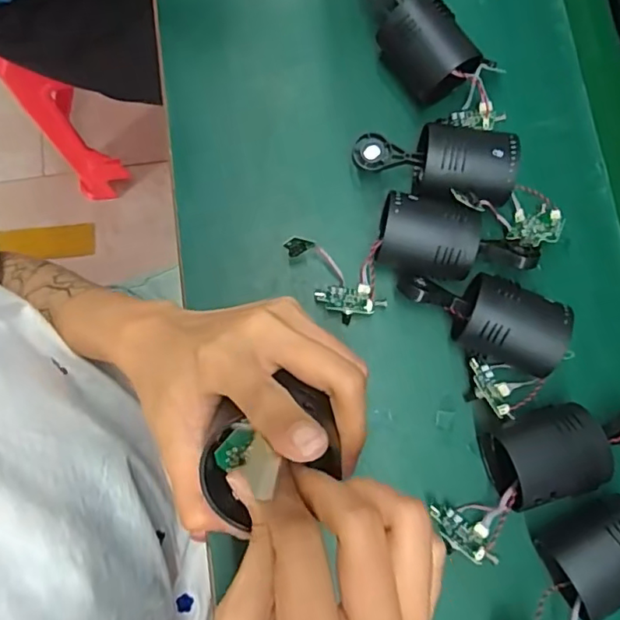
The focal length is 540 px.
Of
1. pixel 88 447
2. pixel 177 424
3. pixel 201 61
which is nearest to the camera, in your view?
pixel 177 424

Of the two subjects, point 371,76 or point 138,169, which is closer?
point 371,76

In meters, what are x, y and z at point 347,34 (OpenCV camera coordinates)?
(0.033, -0.237, 0.445)

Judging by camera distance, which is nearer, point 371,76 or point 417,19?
point 417,19

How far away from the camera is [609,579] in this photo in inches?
13.92

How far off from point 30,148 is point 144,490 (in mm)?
1088

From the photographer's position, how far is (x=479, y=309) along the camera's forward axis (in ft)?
1.194

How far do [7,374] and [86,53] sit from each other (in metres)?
0.518

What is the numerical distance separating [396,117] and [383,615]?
37.3cm

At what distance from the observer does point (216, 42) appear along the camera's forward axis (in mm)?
443

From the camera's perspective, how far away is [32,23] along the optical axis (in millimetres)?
598

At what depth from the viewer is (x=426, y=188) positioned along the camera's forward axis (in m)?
0.381

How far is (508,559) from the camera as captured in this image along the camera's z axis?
42.6cm

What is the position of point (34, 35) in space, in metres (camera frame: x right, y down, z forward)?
(-0.320, -0.321, 0.610)

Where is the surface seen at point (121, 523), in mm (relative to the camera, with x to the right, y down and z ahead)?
(-100, 111, 300)

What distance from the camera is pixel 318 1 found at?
0.444 meters

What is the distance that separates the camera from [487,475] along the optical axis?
1.291ft

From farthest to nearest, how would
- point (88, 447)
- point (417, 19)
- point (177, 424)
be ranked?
1. point (417, 19)
2. point (88, 447)
3. point (177, 424)

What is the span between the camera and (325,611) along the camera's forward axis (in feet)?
0.549

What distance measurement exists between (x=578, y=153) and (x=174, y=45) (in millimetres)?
347

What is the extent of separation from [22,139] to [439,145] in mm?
1108

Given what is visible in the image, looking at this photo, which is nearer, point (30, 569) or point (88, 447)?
point (30, 569)

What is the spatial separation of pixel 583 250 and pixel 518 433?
0.524ft
